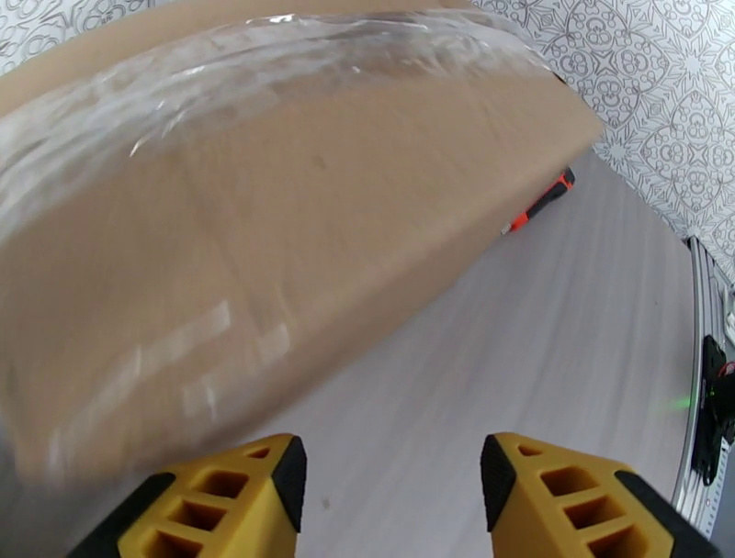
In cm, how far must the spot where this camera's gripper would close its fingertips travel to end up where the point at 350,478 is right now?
12.7

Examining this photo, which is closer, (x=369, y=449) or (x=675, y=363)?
(x=369, y=449)

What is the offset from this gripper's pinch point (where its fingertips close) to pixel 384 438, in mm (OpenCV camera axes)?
(-5, 52, 121)

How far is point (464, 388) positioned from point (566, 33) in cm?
50.9

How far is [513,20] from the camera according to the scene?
0.467 meters

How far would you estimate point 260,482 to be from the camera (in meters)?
0.062

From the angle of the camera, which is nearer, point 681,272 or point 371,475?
point 371,475

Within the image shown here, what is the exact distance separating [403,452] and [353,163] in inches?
7.09

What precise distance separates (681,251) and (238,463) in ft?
2.028

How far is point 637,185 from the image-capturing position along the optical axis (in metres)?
0.531

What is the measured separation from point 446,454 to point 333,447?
0.234ft

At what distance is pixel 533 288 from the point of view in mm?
308

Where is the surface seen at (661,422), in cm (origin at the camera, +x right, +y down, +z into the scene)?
(27.6, 15.7, 28.8)

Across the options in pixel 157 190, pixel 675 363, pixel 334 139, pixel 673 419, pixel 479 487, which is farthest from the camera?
pixel 675 363

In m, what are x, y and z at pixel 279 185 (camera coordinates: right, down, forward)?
(-0.025, -0.018, 0.083)

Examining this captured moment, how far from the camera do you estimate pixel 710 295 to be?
44.3 cm

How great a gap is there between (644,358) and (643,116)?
1.219ft

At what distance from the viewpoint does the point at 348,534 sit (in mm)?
175

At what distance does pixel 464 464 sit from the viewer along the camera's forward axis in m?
0.218

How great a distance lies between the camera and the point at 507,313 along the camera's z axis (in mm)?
286

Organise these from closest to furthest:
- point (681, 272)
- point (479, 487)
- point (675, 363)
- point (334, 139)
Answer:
point (334, 139)
point (479, 487)
point (675, 363)
point (681, 272)

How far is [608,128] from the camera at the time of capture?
503 millimetres

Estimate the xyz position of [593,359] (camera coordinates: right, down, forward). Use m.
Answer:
(0.176, 0.080, 0.294)

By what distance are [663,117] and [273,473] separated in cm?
63.1

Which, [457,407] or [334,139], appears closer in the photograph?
[334,139]

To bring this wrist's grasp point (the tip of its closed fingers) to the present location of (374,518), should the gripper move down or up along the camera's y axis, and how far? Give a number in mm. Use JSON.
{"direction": "down", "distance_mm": 95}

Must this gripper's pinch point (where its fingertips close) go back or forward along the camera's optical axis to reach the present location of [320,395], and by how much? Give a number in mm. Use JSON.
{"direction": "forward", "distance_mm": 122}
